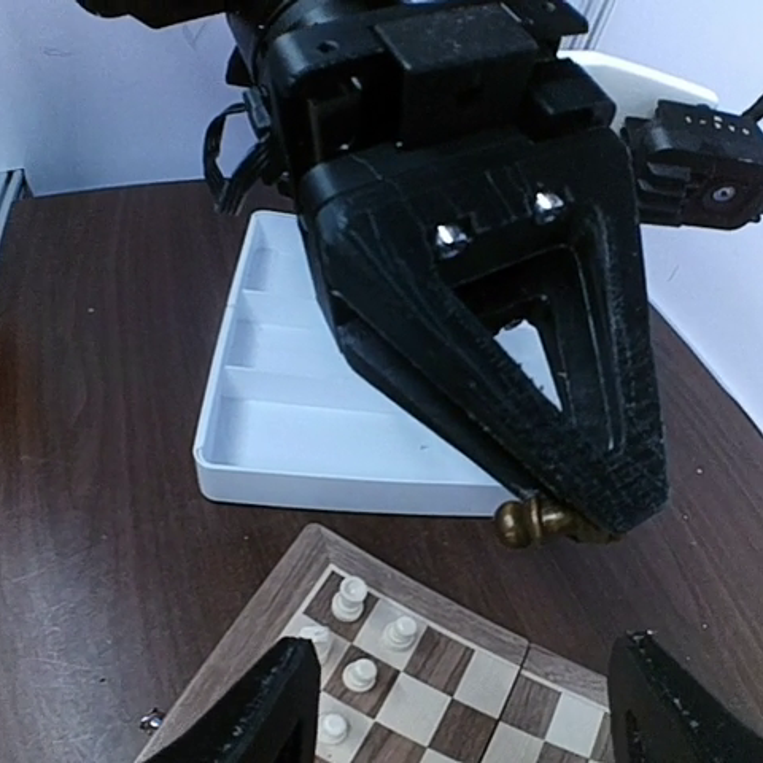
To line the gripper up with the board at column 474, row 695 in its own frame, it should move 0.8 cm to the right and 16.7 cm down.
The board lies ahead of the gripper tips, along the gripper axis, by 10.0 cm.
